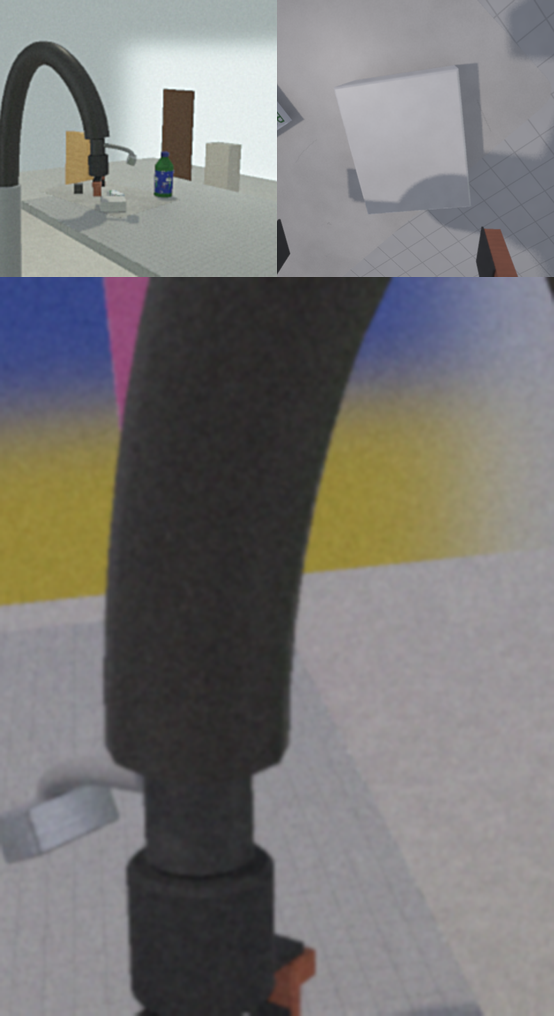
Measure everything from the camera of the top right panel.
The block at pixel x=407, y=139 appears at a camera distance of 4.7 in.
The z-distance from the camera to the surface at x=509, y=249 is 6.9 in.
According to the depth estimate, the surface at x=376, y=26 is 5.1 in from the camera.
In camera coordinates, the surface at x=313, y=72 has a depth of 5.6 in.
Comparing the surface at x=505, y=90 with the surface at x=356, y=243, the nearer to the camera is the surface at x=505, y=90.
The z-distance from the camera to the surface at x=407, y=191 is 5.1 in.
